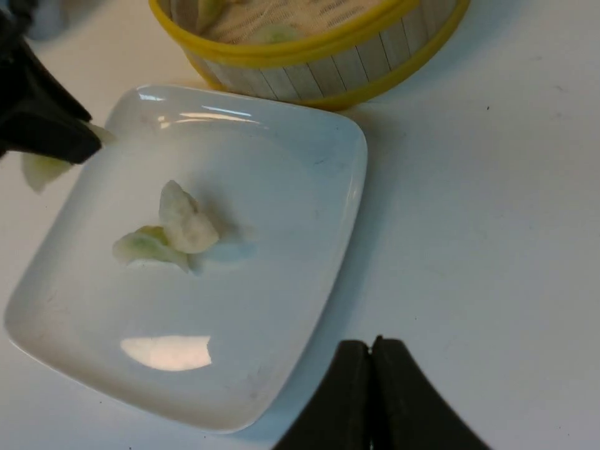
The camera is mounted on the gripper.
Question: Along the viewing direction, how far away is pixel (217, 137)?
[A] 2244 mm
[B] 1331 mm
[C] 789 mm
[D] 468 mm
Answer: D

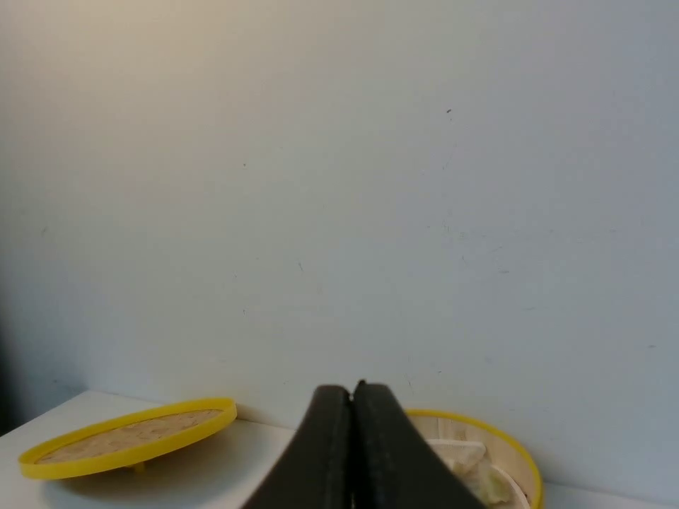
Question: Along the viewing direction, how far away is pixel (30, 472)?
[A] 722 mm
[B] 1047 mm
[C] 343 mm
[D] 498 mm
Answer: A

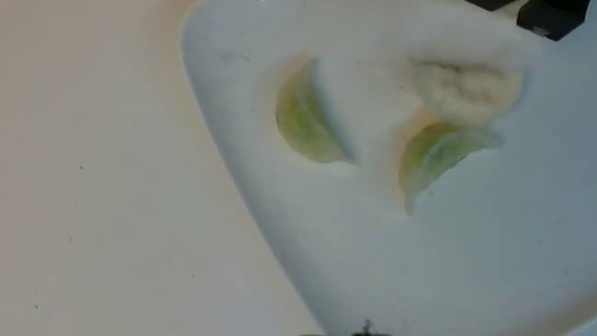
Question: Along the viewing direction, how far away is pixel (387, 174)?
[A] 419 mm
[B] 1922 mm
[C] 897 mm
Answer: A

